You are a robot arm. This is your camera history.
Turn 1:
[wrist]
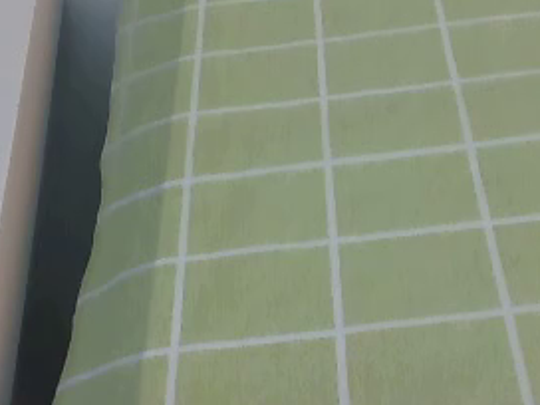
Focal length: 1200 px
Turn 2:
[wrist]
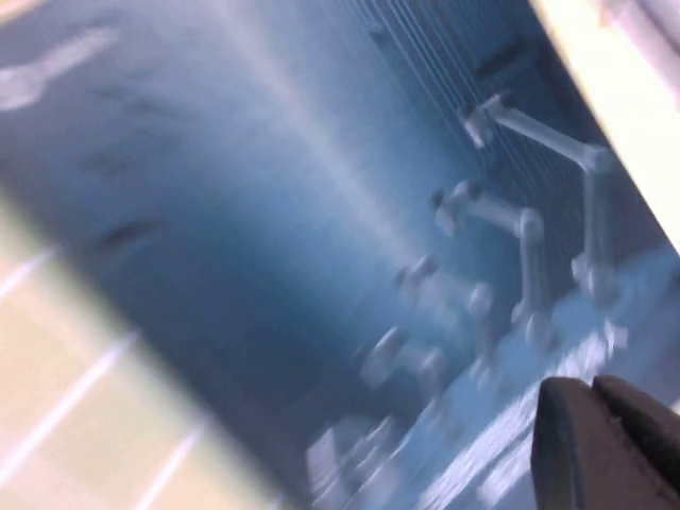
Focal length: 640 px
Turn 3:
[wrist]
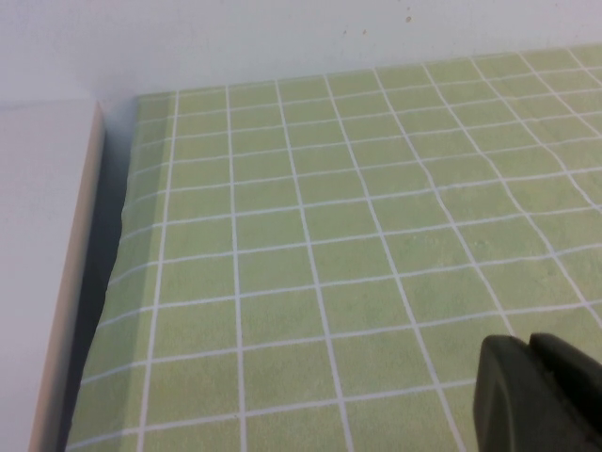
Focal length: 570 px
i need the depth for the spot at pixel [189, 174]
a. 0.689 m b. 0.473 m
b. 0.473 m
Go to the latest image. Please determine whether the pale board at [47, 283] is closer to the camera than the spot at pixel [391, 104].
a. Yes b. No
a. Yes
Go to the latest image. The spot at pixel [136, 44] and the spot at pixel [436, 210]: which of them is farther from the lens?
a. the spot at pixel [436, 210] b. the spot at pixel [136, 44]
b. the spot at pixel [136, 44]
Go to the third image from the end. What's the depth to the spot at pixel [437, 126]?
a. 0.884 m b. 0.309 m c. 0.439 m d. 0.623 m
c. 0.439 m
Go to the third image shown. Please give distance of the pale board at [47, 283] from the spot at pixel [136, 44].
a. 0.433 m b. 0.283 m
b. 0.283 m
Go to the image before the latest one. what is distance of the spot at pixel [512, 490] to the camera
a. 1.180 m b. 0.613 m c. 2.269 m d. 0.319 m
d. 0.319 m
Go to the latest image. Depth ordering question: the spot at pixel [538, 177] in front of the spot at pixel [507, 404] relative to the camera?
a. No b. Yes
a. No
